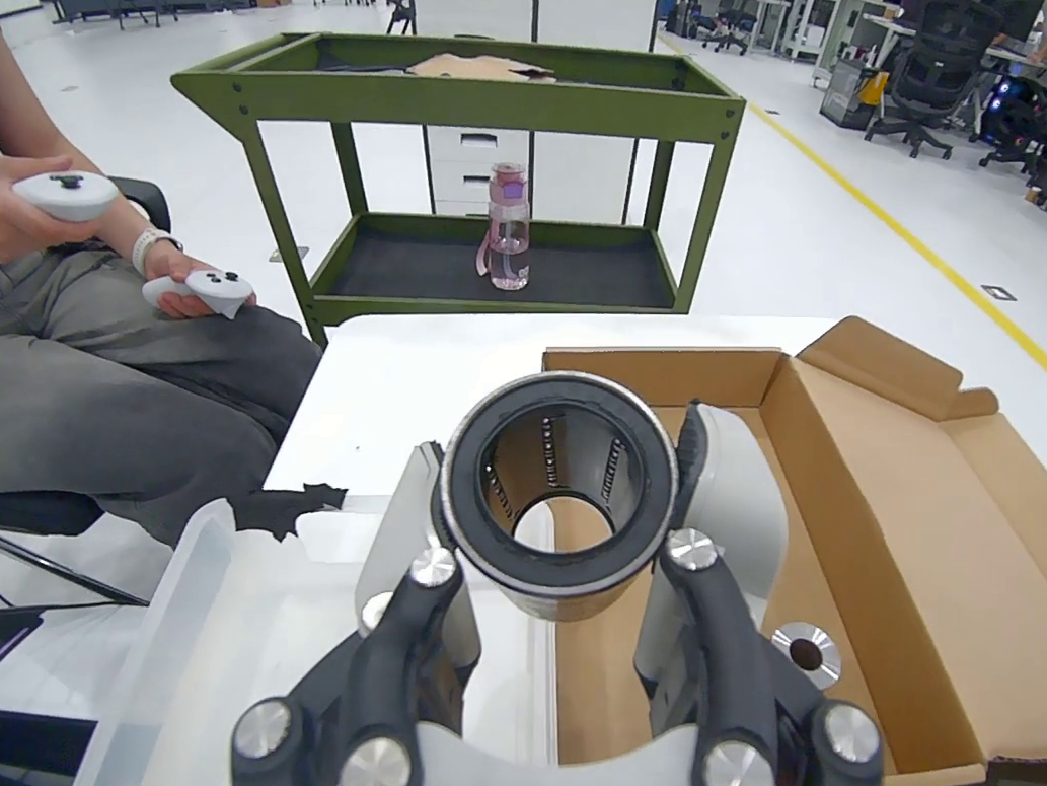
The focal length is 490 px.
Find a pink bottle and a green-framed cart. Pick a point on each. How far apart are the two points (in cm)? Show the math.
Pink bottle: at (503, 253), depth ≈ 90.3 cm
Green-framed cart: at (390, 264), depth ≈ 97.7 cm
Difference across the image ≈ 24.1 cm
Depth difference = 97.7 − 90.3 = 7.4 cm
Distance = √(difference across the image² + depth difference²) = √(24.1² + 7.4²) = 25.2 cm
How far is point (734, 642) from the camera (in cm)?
7.4
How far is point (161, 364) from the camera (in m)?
0.579
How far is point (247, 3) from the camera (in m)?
4.371
